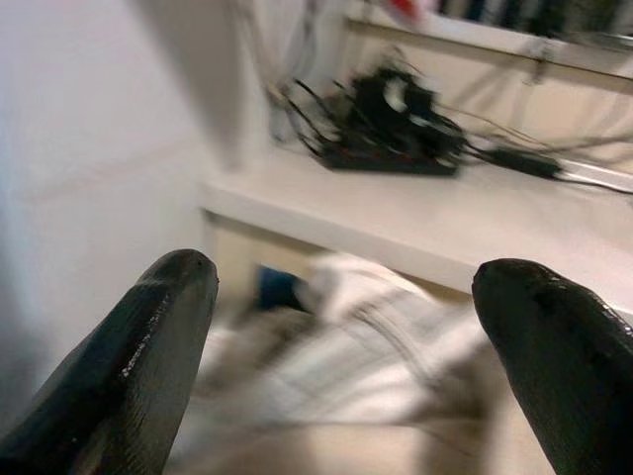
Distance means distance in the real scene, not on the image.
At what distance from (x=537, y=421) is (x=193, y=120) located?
37.5cm

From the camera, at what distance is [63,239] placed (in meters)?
0.272

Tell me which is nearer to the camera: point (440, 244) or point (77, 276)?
point (77, 276)

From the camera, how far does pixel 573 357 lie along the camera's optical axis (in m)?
0.067

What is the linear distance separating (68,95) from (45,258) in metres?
0.106

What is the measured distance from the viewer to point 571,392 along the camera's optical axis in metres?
0.068

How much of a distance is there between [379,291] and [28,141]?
216 millimetres

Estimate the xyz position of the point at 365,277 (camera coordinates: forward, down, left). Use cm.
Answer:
(24.4, 2.9, -3.1)

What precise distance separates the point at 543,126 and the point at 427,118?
0.235 metres

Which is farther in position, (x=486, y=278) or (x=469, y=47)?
(x=469, y=47)

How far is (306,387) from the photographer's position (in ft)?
0.530

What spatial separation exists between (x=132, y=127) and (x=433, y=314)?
254 mm

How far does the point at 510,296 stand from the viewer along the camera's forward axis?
0.086m

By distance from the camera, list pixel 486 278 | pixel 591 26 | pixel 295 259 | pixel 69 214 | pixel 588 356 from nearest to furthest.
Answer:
pixel 588 356 < pixel 486 278 < pixel 69 214 < pixel 295 259 < pixel 591 26

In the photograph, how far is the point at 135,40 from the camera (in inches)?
11.03

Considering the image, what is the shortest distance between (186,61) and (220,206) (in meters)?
0.150

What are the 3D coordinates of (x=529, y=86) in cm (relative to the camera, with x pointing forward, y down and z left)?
(74.5, -26.8, -40.2)

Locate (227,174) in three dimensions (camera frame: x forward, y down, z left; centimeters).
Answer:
(45.8, -6.3, 9.9)

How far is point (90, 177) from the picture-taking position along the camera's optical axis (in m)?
0.278

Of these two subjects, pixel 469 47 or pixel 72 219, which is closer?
pixel 72 219

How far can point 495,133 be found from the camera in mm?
773

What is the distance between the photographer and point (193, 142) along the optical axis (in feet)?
1.307

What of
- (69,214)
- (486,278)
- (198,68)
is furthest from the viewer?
(198,68)
